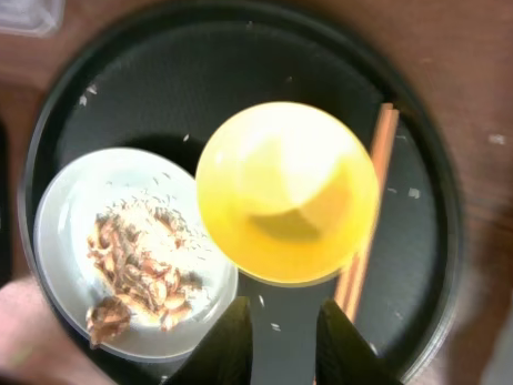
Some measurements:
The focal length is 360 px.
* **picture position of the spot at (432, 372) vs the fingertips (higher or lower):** lower
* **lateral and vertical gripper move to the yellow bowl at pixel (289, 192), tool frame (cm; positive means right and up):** (1, -5)
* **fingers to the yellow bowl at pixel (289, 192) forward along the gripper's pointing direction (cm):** 18
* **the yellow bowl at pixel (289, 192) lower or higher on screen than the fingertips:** higher
